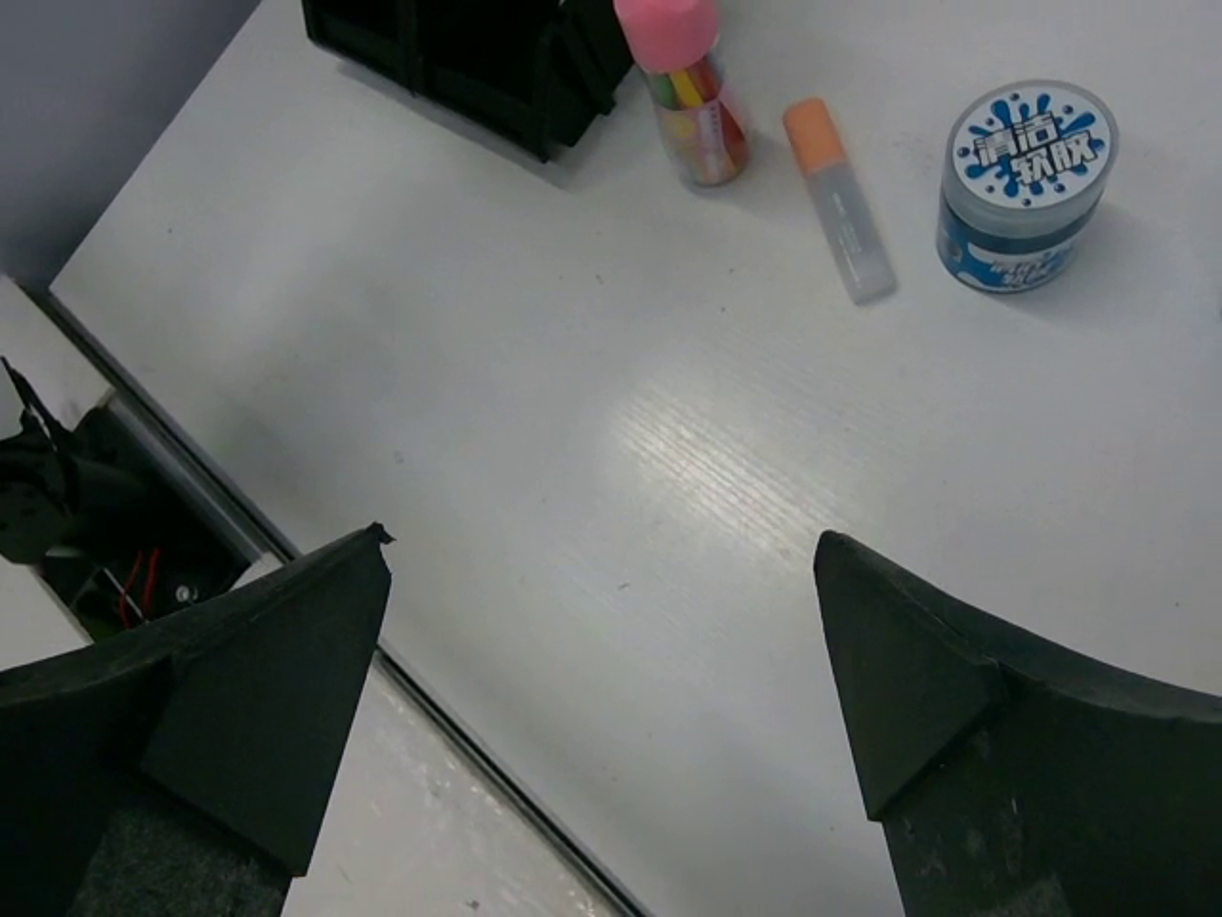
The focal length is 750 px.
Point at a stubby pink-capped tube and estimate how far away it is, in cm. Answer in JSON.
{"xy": [673, 33], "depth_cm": 32.1}
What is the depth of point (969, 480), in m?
0.34
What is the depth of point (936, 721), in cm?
9.1
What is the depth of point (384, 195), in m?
0.51
